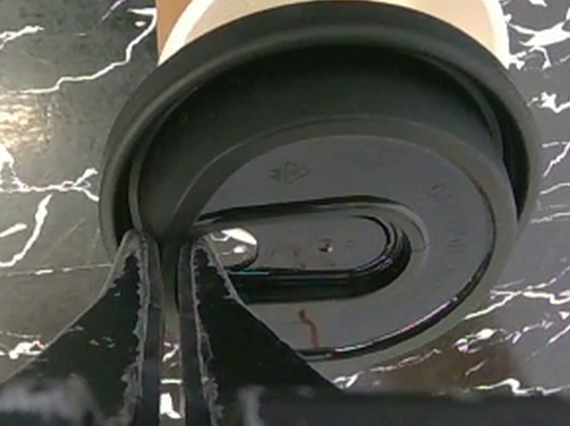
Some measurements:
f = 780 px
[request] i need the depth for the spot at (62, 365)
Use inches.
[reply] 3.3
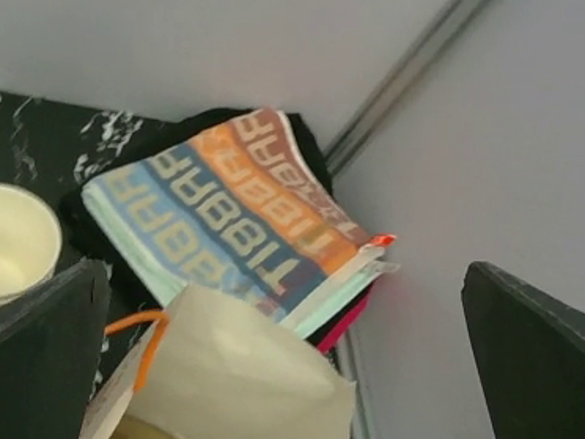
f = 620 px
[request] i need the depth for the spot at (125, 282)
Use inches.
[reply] 23.7
